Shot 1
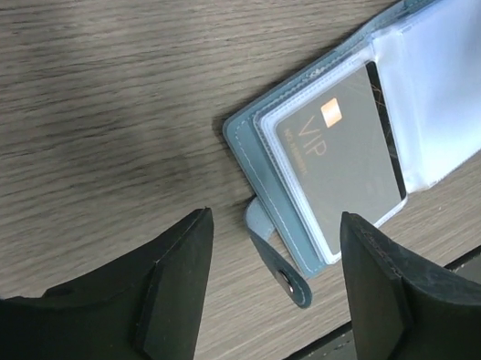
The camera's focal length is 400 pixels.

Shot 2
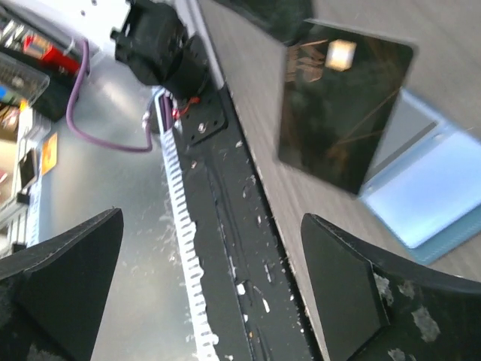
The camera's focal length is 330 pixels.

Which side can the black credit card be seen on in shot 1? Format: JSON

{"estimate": "right"}

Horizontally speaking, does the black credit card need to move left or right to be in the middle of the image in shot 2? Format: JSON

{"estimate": "left"}

